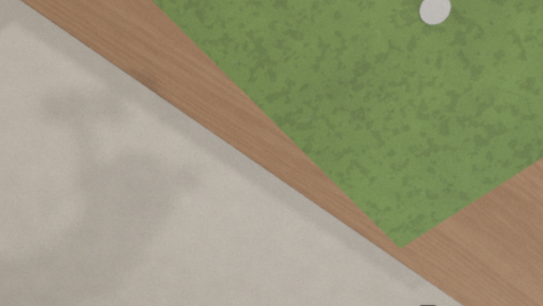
I'd like the distance from the camera to the spot at pixel (247, 174).
A. 298.9 cm
B. 141.3 cm

B.

distance from camera to the coin @ (434, 8)?
A. 25.7 cm
B. 57.8 cm
C. 38.6 cm

C.

What's the spatial distance between the coin @ (434, 8) and the spot at pixel (181, 244)?
A. 126.6 cm
B. 243.9 cm

A.

How far apart are the spot at pixel (247, 174) and the spot at pixel (308, 113) in real space, point to point?
A. 99.2 cm
B. 49.6 cm
C. 198.4 cm
D. 24.8 cm

A.

